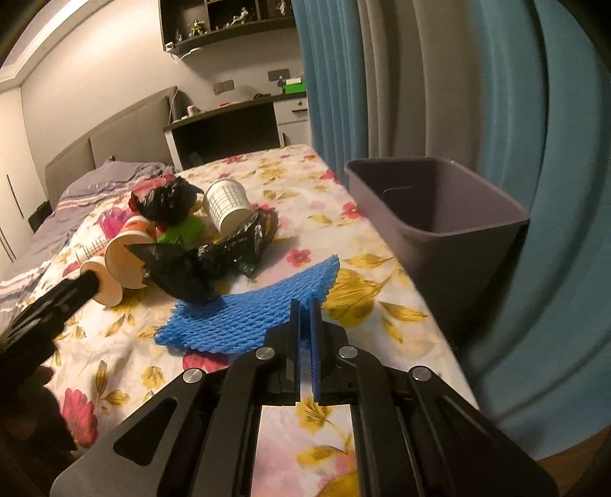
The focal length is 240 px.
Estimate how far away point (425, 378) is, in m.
0.063
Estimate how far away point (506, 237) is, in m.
0.217
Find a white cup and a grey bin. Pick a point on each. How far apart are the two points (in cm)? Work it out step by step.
White cup: pixel (225, 200), depth: about 28.6 cm
Grey bin: pixel (448, 225), depth: about 41.1 cm
Gap in the image plane: about 39.2 cm
Depth gap = 41.1 - 28.6 = 12.5 cm
Total distance = sqrt(gap in the image plane^2 + depth gap^2) = sqrt(39.2^2 + 12.5^2) = 41.1 cm
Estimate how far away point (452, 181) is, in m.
0.372
